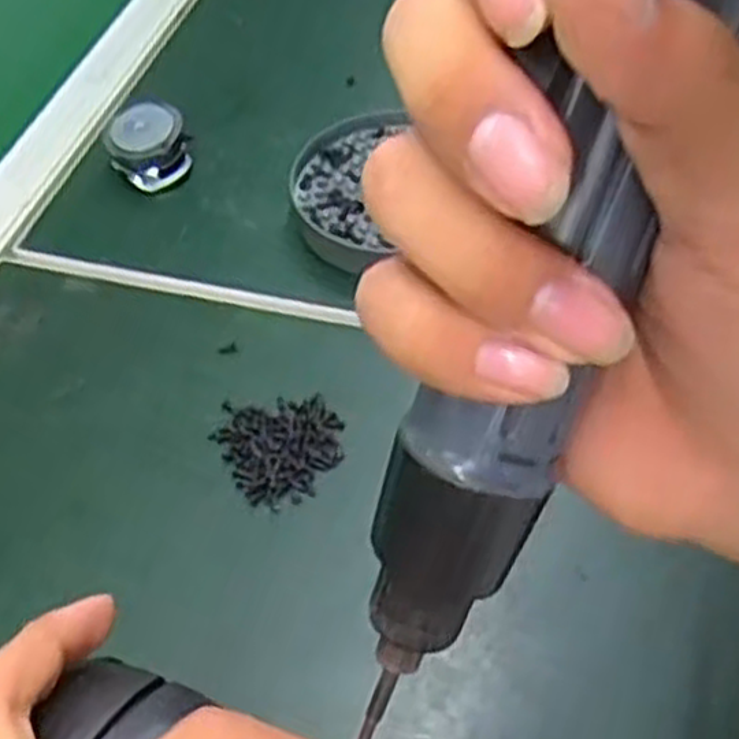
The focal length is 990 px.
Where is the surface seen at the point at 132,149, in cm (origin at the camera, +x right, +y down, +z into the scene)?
(-13.2, -12.2, 55.3)

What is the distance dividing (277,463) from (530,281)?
0.958ft

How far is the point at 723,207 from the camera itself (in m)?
0.15

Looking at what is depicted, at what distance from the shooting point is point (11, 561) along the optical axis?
0.43m

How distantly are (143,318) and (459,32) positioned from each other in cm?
37.4

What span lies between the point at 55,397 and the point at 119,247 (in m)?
0.10

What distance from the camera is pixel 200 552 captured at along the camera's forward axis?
42.4cm

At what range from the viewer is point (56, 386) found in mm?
480

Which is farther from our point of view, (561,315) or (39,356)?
(39,356)

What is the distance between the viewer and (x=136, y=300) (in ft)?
1.69

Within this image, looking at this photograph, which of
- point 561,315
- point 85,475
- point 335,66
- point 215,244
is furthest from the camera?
point 335,66

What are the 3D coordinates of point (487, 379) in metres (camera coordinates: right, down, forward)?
(0.021, 0.002, 0.172)

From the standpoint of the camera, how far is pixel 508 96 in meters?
0.15

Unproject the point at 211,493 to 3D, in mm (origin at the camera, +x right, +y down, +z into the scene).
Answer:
(-69, 54, 437)

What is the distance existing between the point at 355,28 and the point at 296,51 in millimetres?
51

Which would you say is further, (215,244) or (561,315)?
(215,244)

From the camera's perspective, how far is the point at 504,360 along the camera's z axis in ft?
0.56

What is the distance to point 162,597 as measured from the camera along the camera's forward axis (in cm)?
41.7

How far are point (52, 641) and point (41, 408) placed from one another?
9.44 inches

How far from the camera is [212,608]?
1.358ft

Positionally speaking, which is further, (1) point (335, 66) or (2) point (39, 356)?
(1) point (335, 66)

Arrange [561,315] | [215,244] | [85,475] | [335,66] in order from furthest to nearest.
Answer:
[335,66]
[215,244]
[85,475]
[561,315]

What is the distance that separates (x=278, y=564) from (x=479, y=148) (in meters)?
0.30
